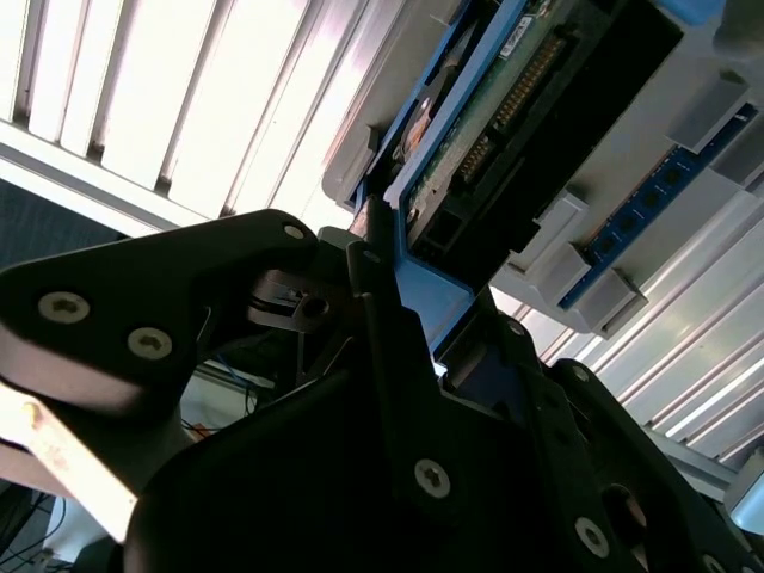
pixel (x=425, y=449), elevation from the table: 21.8 cm
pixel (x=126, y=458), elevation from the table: 22.3 cm
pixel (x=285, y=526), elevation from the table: 23.0 cm
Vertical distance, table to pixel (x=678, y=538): 21.6 cm
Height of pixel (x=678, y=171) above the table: 2.4 cm
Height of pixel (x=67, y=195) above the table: 0.0 cm
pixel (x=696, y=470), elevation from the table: 0.0 cm
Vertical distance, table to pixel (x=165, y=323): 20.6 cm
